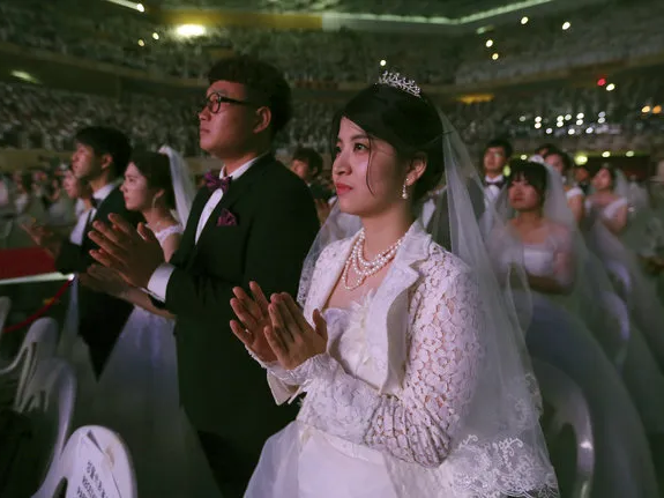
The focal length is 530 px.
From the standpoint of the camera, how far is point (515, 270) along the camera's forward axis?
1.51 m

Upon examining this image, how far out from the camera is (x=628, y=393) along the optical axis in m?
2.12

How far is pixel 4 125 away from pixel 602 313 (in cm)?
274

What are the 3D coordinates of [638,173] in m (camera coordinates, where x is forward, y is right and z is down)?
(2.54, 1.47, -0.36)

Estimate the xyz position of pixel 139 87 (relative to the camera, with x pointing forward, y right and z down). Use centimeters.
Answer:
(268, -96, -81)

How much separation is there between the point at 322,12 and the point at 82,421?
2057 millimetres

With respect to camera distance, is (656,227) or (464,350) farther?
(656,227)

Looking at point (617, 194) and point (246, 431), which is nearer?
point (246, 431)

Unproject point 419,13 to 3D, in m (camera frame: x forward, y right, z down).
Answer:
(2.46, 0.41, -1.09)

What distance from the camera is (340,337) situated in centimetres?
76

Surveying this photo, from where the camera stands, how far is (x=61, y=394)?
3.45 feet

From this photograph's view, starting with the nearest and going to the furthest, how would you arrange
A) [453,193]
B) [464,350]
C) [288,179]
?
1. [464,350]
2. [453,193]
3. [288,179]

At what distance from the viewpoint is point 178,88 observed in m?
2.48

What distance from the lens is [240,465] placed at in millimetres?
1200

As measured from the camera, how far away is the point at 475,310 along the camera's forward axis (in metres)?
0.65

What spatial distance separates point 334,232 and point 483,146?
1471 mm

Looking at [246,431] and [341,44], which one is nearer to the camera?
[246,431]

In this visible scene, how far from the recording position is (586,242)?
285cm

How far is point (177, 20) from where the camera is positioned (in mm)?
2519

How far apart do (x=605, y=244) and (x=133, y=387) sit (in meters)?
2.46

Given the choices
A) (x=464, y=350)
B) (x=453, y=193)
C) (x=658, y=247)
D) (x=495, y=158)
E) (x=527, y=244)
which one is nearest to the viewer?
(x=464, y=350)

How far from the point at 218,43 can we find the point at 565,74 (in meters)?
1.56

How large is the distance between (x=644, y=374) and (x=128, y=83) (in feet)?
9.20
